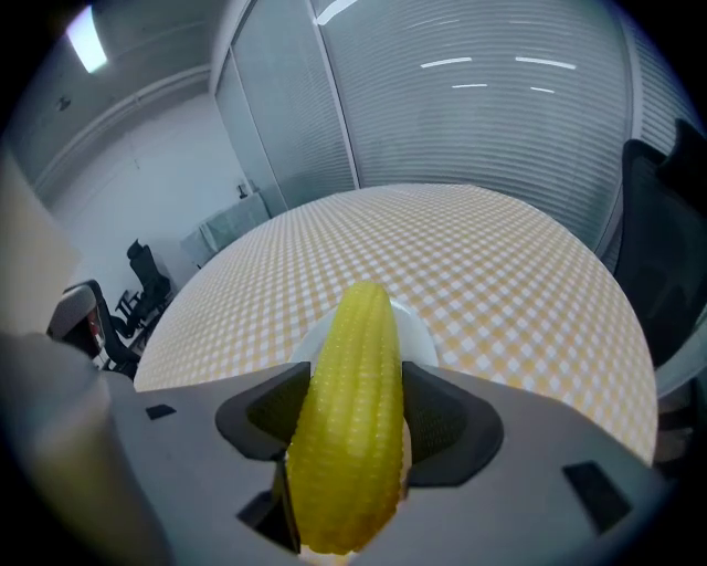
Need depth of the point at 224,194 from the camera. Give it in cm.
About 189.3 cm from the camera.

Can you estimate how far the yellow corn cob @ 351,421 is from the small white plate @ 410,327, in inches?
My estimate is 3.7 in.

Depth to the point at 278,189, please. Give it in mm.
1481 mm from the camera.

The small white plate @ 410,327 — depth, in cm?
The depth is 14.1 cm.

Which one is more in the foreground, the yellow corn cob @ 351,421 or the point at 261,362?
The yellow corn cob @ 351,421 is nearer the lens.

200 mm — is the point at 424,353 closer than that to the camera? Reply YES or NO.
YES

